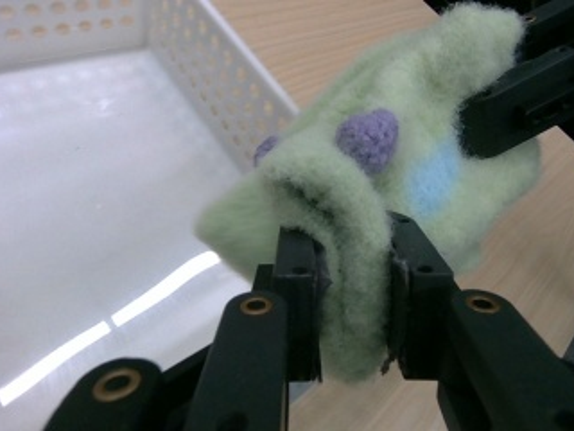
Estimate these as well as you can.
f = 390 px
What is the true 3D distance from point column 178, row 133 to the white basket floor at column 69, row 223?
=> Approximately 9.9 cm
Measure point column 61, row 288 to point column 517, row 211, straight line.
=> Approximately 37.9 cm
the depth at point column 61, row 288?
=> Approximately 21.8 cm
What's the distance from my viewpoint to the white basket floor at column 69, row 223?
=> Approximately 23.8 cm
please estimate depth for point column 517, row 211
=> Approximately 36.5 cm
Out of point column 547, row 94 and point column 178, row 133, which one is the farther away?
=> Point column 178, row 133
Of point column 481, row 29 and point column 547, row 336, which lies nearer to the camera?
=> Point column 481, row 29
